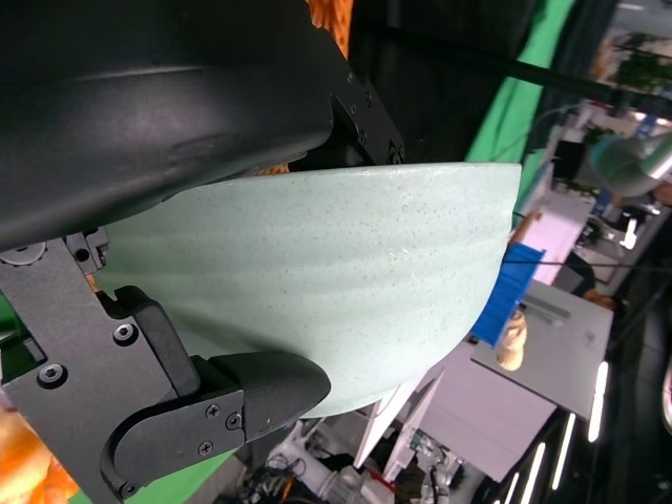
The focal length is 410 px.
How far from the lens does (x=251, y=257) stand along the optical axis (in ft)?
0.265

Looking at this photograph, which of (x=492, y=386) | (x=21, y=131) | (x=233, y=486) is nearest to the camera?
(x=21, y=131)

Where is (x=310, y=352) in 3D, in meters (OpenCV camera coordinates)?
(-0.008, 0.023, 0.096)

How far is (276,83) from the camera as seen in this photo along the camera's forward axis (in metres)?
0.062

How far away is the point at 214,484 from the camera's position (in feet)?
8.390

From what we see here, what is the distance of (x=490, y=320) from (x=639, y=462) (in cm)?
429.0

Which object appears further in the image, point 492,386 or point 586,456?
point 586,456

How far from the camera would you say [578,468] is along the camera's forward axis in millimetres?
4486

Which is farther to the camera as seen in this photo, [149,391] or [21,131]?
[149,391]

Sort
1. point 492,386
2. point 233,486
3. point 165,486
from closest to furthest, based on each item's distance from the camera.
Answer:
point 165,486
point 233,486
point 492,386

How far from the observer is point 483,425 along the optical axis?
3.663 m

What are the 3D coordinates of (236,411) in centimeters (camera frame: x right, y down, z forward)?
(-2.0, 3.0, 7.7)

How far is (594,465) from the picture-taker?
4381 millimetres

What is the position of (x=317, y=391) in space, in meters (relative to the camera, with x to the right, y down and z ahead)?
(-0.006, 0.031, 0.093)

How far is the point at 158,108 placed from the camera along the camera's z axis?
49 mm

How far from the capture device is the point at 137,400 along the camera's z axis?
66 mm

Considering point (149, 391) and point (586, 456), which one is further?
point (586, 456)

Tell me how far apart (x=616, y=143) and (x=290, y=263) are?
3.965ft

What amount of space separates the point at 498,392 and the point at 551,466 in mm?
1803

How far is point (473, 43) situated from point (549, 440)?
5.155m

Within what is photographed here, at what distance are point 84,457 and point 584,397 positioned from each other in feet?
4.256

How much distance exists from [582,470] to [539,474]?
1.510 feet

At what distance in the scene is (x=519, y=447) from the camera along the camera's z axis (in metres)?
3.599
